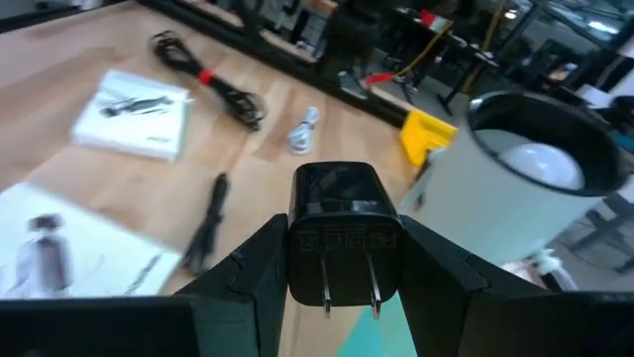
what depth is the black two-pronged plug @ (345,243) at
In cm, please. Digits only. 8.7
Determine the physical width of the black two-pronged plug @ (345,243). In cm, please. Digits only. 3.1
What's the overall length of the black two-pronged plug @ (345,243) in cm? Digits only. 4.8
